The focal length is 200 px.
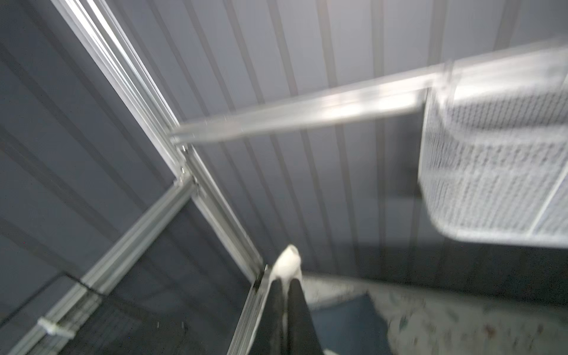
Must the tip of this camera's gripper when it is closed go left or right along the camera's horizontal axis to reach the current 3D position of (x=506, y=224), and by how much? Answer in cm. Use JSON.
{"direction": "right", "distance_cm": 20.0}

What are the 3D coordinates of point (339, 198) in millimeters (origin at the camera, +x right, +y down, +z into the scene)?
(109, 38, 394)

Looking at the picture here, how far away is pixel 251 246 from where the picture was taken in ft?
1.98

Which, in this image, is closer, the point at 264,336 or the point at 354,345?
the point at 264,336

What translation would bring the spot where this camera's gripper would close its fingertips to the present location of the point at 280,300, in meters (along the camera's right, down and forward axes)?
(-0.001, -0.006, -0.016)

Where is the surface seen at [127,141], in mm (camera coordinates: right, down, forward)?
(-270, -58, 343)

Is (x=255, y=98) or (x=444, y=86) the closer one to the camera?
(x=444, y=86)

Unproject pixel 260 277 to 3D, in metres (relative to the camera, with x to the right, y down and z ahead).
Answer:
(-0.077, 0.305, 0.653)

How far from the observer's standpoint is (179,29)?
0.28 meters

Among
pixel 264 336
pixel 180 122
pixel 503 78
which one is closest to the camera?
pixel 264 336

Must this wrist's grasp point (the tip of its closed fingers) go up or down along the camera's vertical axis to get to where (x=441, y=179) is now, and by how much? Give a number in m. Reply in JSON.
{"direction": "up", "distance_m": 0.049}

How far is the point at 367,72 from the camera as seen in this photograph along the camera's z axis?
9.87 inches

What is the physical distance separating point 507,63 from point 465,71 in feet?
0.11

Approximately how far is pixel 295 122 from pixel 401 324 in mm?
468

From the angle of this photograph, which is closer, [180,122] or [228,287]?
[180,122]

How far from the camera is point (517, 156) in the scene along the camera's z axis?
143 mm

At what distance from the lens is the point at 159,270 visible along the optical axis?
0.38 m

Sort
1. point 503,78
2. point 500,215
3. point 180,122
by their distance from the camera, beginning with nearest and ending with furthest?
point 500,215 → point 503,78 → point 180,122

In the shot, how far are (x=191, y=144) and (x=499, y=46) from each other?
450 millimetres

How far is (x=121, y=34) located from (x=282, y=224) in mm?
446

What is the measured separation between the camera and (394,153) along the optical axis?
0.31 metres

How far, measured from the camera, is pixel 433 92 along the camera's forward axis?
0.22 meters

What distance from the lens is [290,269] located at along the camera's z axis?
0.308 feet

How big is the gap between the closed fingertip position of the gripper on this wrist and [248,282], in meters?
0.63

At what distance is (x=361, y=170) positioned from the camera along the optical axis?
13.44 inches

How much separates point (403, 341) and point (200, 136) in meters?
0.57

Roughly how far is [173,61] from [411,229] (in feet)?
1.67
